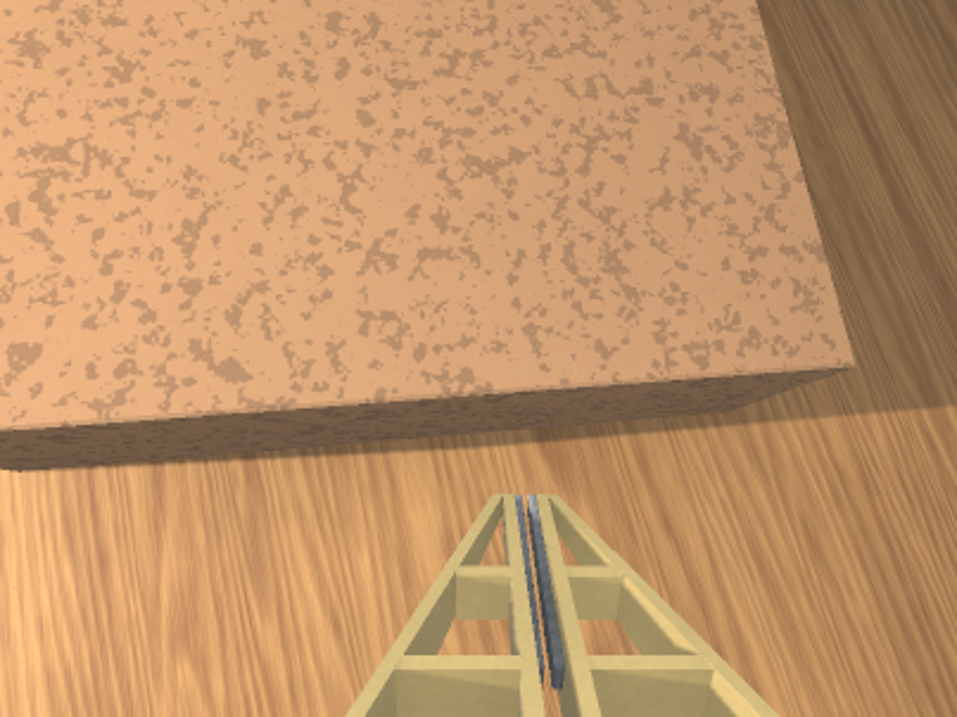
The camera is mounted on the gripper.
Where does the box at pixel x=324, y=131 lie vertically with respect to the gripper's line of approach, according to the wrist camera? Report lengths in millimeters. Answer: Up by 55 mm.
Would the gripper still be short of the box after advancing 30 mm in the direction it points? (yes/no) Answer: Yes.
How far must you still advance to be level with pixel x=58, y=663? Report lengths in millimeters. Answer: Around 28 mm.
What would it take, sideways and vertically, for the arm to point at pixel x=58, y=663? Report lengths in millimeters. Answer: Left by 114 mm, down by 70 mm.
